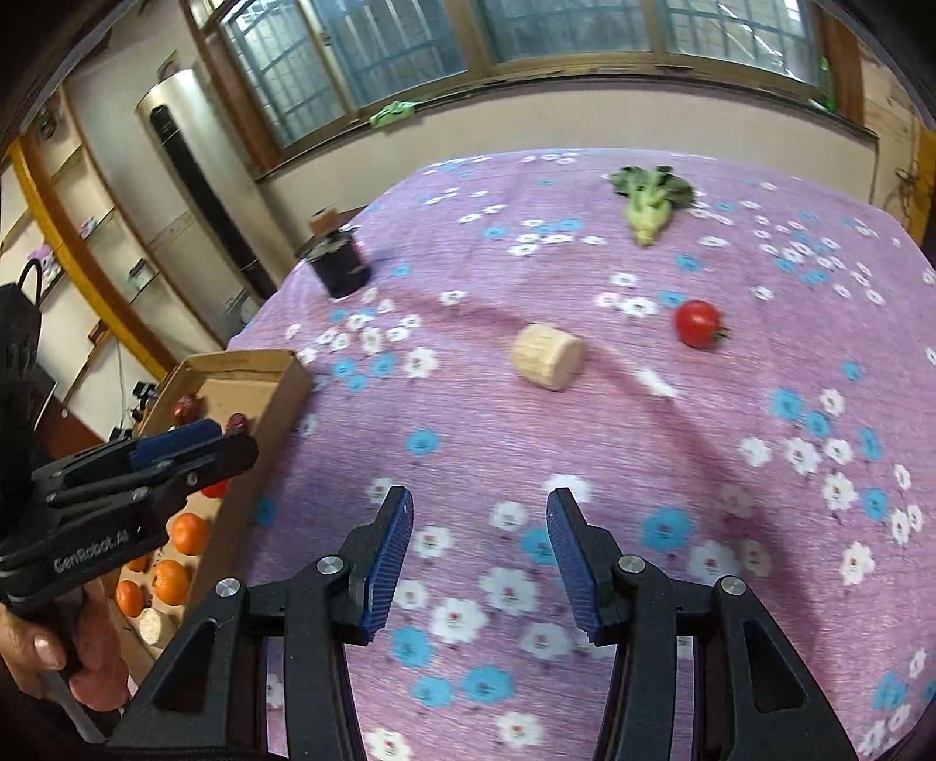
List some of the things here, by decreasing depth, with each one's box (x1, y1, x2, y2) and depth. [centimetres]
- green cloth: [369, 101, 419, 128]; 98.0 cm
- black cup: [304, 232, 372, 299]; 32.4 cm
- cardboard box: [112, 350, 312, 684]; 28.5 cm
- green leafy vegetable: [608, 166, 694, 246]; 27.9 cm
- beige cylindrical block: [511, 324, 585, 391]; 18.6 cm
- orange fruit: [170, 512, 210, 556]; 18.5 cm
- red tomato: [674, 300, 728, 349]; 17.9 cm

